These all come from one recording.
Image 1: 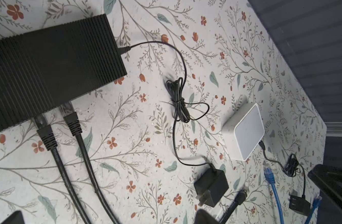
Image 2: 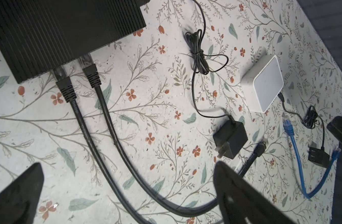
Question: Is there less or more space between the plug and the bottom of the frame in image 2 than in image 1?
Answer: More

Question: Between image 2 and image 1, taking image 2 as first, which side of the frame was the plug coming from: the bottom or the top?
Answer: The top

